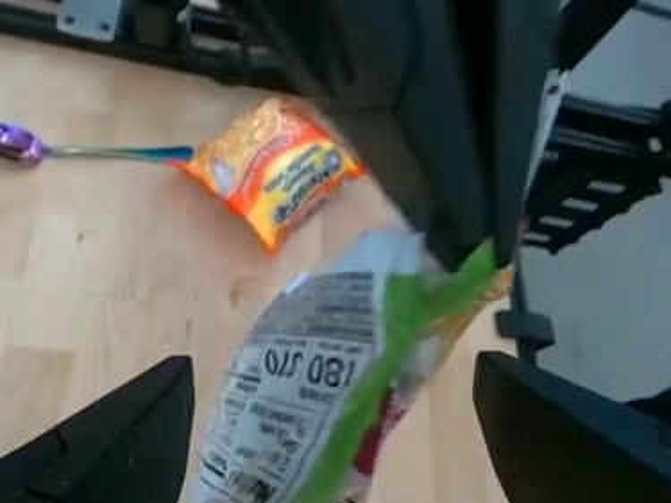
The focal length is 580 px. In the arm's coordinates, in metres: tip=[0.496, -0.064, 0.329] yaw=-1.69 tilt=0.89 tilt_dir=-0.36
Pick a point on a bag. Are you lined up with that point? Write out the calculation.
Bag: pixel (308, 412)
Spot straight below the gripper: (330, 372)
Gap right in the picture ≈ -0.002 m
Gap up in the picture ≈ -0.006 m
Picture right, in the arm's axes = (cos(yaw), sin(yaw)) = (cos(-1.69), sin(-1.69)) = (-0.119, -0.993)
Picture up, in the arm's axes = (-sin(yaw), cos(yaw)) = (0.993, -0.119)
Move = gap right × picture right + gap up × picture up = -0.002 × (-0.119, -0.993) + (-0.006) × (0.993, -0.119) = (-0.006, 0.003) m
Target = tip + move = (0.496, -0.064) + (-0.006, 0.003) = (0.490, -0.061) m
Length of the move = √((-0.006)² + 0.003²) = 0.007 m
Lined up (within 0.02 m)? 0.007 < 0.02, so yes
